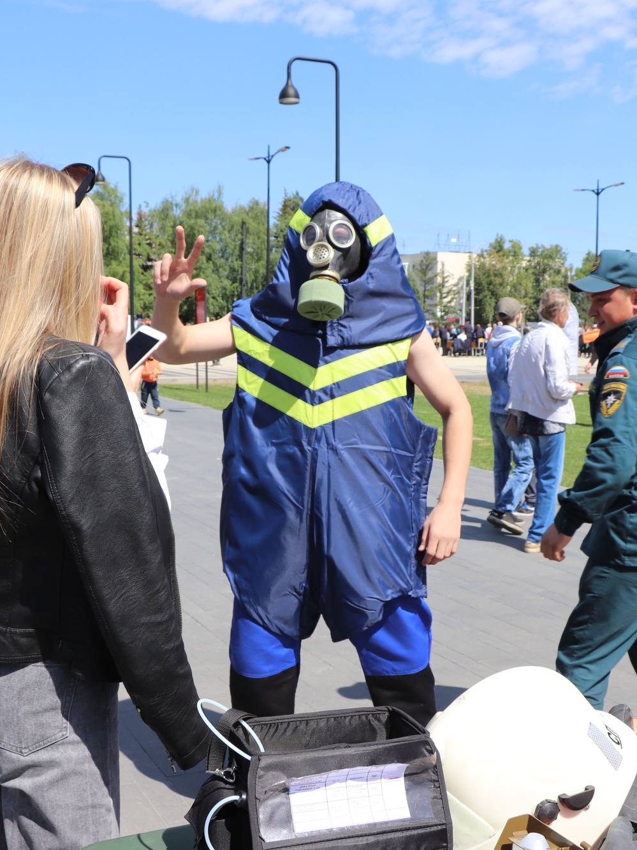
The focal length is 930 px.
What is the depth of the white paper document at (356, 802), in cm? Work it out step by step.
Edges: (290, 806), (405, 789)
True size ≈ 21.0 cm
Size in the image = √((405 - 290)² + (806 - 789)²) = 116 px
Depth = focal length · true size / size in the image = 930 · 21.0 / 116 = 168.4 cm
